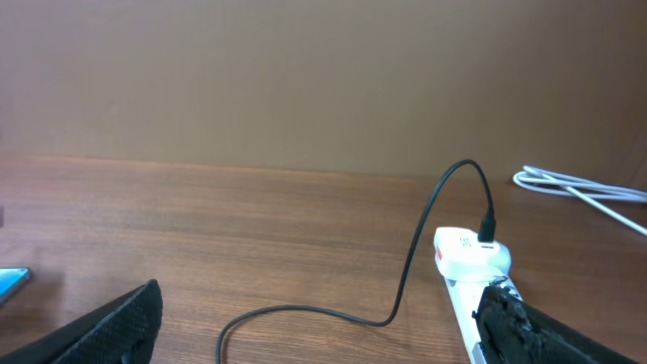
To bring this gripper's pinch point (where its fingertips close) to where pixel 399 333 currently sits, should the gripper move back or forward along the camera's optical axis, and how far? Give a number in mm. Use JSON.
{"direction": "forward", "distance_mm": 212}

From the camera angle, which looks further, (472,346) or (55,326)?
(55,326)

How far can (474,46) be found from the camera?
527 mm

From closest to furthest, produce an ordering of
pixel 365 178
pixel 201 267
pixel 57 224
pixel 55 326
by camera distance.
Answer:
pixel 55 326
pixel 201 267
pixel 57 224
pixel 365 178

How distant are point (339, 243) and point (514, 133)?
1.283ft

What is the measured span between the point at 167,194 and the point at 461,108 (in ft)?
1.720

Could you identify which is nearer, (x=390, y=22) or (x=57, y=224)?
(x=57, y=224)

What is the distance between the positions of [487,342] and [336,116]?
534 mm

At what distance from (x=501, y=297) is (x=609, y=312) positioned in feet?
1.219

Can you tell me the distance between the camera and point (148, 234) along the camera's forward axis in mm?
441

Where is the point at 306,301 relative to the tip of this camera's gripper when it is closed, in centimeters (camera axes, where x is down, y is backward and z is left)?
(9.1, -24.5, 1.4)

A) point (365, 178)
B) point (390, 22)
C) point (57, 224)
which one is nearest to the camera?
point (57, 224)

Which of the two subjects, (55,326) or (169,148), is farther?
(169,148)

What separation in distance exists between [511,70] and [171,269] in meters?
0.587

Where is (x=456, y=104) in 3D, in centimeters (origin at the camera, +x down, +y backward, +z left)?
(-13.3, -56.9, -23.7)

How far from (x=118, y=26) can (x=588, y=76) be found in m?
0.794

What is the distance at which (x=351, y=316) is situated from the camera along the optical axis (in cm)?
32.1

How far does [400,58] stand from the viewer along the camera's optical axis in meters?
0.544

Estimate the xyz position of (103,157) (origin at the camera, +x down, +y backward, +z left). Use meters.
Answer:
(-0.050, -0.680, 0.453)

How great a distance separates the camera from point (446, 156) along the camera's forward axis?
61.2cm

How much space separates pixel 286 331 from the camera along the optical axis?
30.6cm

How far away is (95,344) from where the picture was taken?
0.067m

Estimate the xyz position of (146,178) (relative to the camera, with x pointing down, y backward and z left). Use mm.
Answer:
(-5, -598, 319)

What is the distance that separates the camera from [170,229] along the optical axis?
455 mm

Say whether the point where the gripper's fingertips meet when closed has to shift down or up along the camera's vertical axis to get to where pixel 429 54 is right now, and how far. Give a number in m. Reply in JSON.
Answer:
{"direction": "up", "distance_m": 0.244}

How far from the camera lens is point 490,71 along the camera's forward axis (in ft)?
1.773

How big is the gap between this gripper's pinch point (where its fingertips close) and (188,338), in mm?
258
